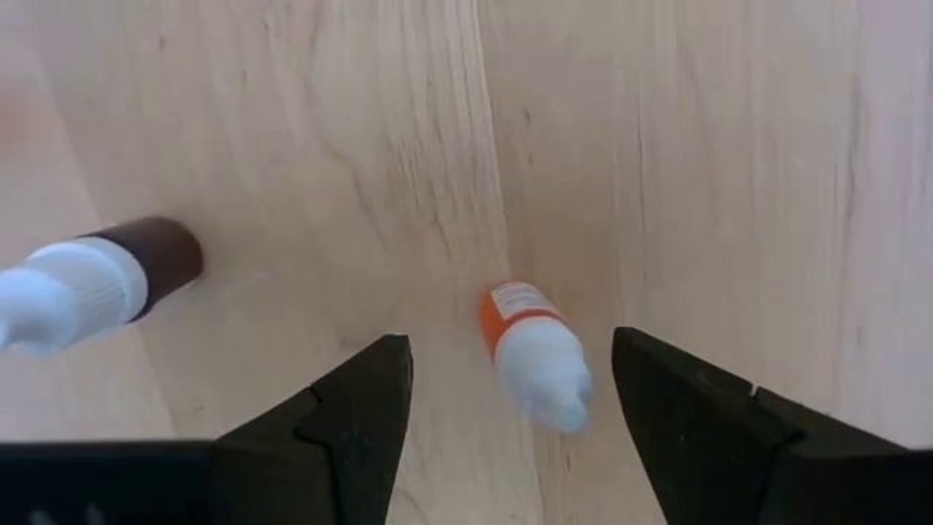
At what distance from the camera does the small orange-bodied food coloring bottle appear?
84 mm
